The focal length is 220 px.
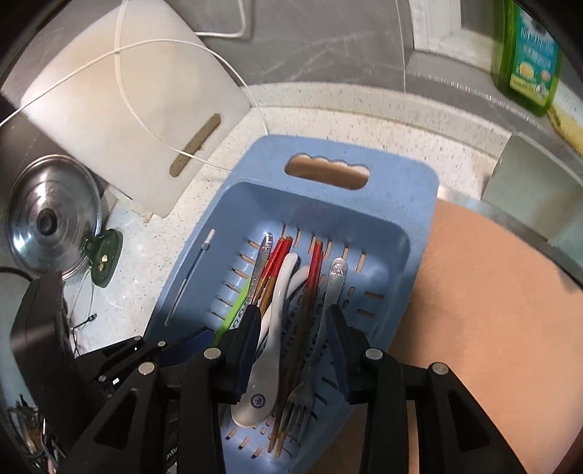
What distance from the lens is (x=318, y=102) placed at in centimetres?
30.5

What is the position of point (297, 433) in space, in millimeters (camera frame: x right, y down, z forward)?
(4, 170, 161)

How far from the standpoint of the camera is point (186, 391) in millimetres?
56

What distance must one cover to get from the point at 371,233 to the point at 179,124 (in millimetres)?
334

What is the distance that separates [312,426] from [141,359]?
15.5 cm

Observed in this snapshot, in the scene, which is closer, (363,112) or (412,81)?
(412,81)

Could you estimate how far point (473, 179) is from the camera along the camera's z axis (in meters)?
0.201

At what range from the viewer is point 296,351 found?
7.59 inches

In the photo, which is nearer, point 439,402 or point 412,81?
point 439,402

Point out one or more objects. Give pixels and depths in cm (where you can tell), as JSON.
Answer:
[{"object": "chopstick", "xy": [310, 291], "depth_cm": 20.8}, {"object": "brown board", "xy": [491, 310]}, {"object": "basket", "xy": [400, 190], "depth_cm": 14.5}, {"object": "pot lid", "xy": [50, 222]}, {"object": "white spoon", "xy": [269, 364], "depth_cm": 18.5}, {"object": "fork", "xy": [302, 397], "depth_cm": 17.5}]

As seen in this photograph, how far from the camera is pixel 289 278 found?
7.99 inches

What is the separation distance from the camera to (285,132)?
31.9 cm

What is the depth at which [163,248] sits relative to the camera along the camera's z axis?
0.313 meters

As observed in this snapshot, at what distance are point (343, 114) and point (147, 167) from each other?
0.315 m

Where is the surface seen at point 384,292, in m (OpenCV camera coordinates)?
(0.079, 0.034, 0.183)

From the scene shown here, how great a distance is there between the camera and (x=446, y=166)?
21.8 cm

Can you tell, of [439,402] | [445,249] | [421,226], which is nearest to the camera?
[439,402]

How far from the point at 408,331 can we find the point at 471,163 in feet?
0.764
